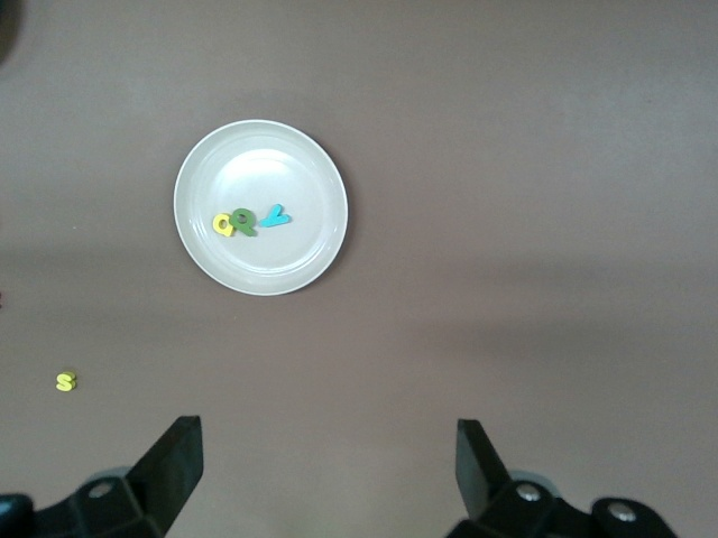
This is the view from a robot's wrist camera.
please estimate depth for the beige plate @ (261, 168)
Report lengths in millimeters. Leave out the unit.
Answer: 499
Please state the horizontal and vertical adjustment that aligns the gripper's axis with the beige plate @ (261, 168). Report lengths in millimeters. Leave out the unit. Use signs: + is left and up.
Answer: (+101, +137)
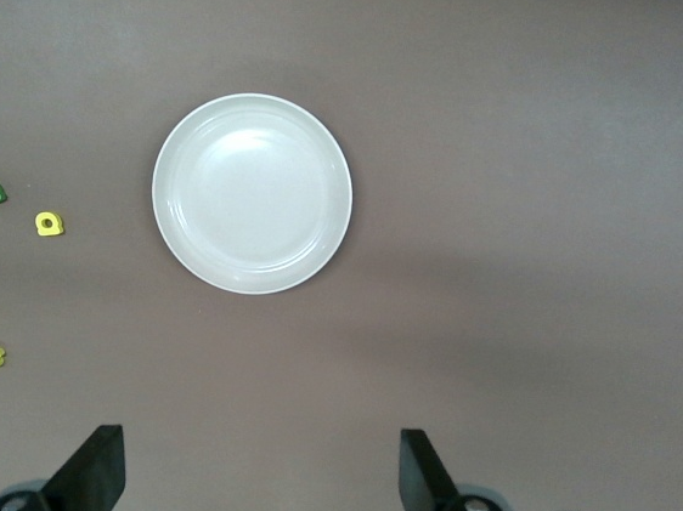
please estimate depth for the beige plate @ (252, 193)
Report lengths in millimeters. Leave out the unit.
Answer: 485
Please state the horizontal and vertical adjustment that aligns the gripper's axis with the beige plate @ (252, 193). Report lengths in millimeters. Leave out the unit. Count left and up as positive.
Answer: (+32, +98)
